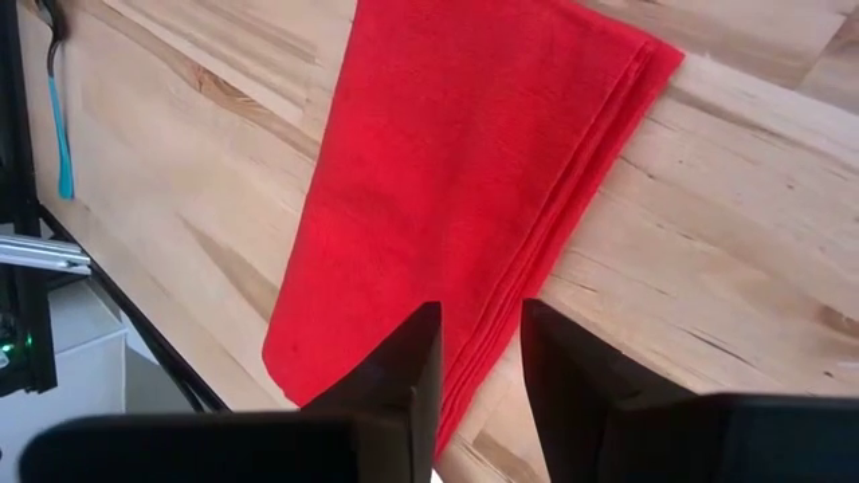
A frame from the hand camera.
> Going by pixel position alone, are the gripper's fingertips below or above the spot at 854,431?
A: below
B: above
B
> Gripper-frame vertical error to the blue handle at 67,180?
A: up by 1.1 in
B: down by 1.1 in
B
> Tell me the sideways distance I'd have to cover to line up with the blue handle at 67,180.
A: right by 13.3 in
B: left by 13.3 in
B
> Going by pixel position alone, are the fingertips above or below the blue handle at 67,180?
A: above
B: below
B
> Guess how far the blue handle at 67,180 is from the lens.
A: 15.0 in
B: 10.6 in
A
